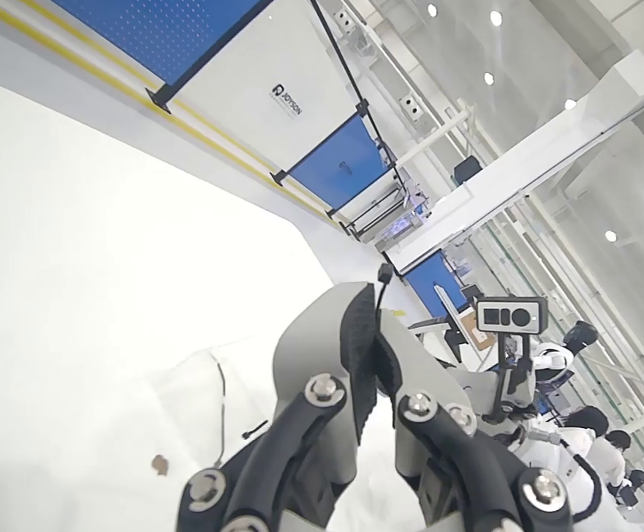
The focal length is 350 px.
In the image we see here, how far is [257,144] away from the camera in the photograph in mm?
3218

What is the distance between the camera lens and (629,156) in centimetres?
375.8

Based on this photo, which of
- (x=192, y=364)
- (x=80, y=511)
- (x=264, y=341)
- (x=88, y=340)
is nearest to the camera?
(x=80, y=511)

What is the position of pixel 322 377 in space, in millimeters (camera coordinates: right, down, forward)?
(0, 27, 83)

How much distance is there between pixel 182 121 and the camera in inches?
100.94

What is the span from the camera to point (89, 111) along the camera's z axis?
1.76 meters

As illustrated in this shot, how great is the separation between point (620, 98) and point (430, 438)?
4396 mm

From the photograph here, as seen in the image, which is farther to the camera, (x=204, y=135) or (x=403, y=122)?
(x=403, y=122)

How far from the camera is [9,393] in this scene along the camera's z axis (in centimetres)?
19.1

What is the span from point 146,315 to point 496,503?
12.17 inches

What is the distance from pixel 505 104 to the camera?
5064 millimetres

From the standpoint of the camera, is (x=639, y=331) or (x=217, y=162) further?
(x=639, y=331)

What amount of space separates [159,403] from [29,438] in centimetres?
8.3

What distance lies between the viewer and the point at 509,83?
4.85m

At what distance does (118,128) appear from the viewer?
1.89 metres

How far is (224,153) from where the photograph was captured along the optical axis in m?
2.93

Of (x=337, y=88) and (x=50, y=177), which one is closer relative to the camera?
(x=50, y=177)

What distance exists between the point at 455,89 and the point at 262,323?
6.13 m

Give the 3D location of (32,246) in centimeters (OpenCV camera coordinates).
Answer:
(-20.0, -1.2, 26.4)

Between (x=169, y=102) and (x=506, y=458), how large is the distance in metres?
2.85

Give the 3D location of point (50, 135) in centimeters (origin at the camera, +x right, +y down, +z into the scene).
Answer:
(-24.5, -11.7, 35.4)

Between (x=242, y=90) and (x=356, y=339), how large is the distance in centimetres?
292.8

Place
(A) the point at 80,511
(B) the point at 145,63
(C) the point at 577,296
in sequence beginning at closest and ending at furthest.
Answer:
(A) the point at 80,511 → (B) the point at 145,63 → (C) the point at 577,296
